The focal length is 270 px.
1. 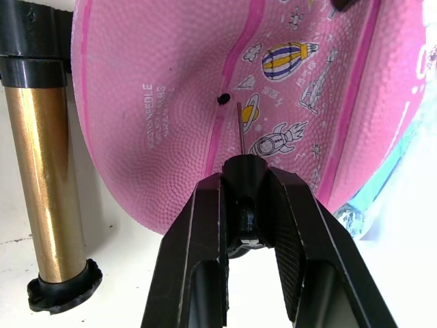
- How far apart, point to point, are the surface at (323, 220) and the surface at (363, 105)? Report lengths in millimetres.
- 45 millimetres
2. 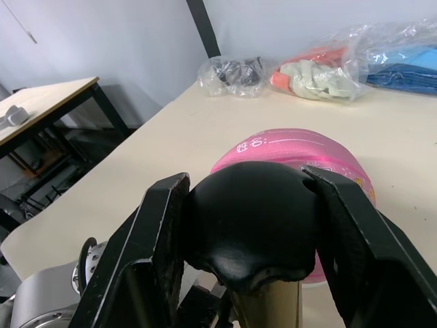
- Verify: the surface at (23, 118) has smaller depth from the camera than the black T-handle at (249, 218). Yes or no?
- no
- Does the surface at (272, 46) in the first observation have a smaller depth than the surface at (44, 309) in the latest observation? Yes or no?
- yes
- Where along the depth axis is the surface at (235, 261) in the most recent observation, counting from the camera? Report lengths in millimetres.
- 65 millimetres
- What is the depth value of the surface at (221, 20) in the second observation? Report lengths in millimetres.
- 907 millimetres
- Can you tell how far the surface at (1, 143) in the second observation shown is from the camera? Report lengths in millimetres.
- 1067 millimetres
